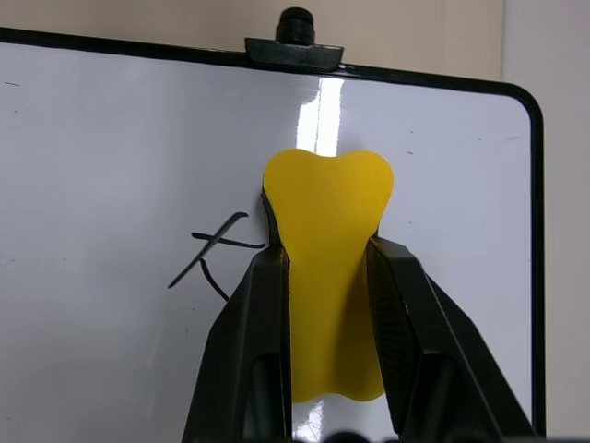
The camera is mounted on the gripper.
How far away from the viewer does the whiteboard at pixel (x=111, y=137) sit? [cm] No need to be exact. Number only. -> 10
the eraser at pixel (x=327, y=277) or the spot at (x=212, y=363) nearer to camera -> spot at (x=212, y=363)
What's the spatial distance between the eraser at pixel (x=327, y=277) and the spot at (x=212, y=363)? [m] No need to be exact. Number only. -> 0.04
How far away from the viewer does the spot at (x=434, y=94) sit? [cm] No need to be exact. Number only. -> 11
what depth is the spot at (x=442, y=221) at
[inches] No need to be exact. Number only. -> 4
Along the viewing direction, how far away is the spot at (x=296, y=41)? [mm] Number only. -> 103
